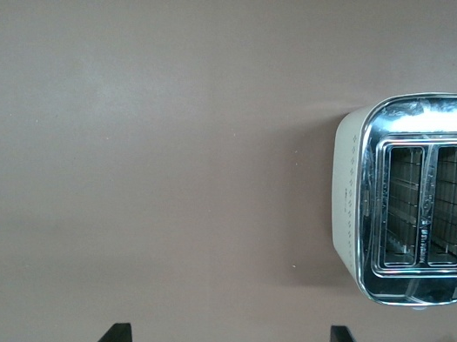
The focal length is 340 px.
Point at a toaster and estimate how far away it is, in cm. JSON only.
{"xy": [415, 154], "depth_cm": 38.5}
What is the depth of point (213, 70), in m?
0.535
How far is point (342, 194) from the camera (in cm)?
47.4
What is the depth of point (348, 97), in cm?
53.8
